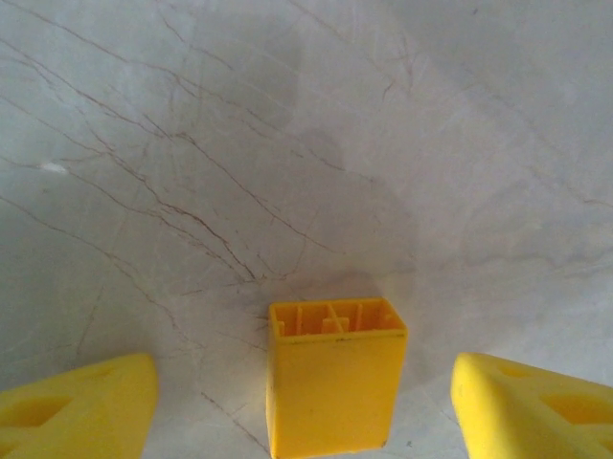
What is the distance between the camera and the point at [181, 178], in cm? 8.0
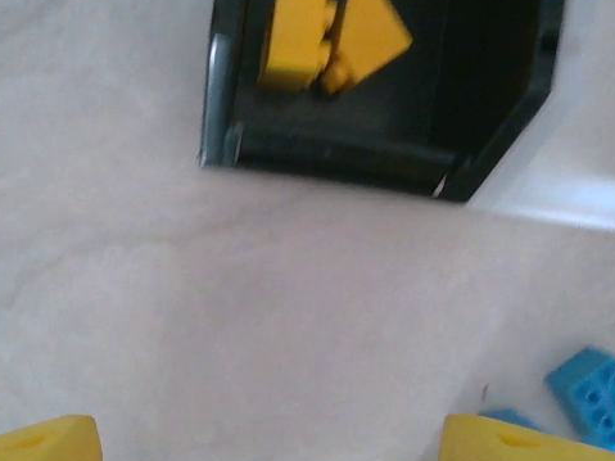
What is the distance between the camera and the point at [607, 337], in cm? 28.4
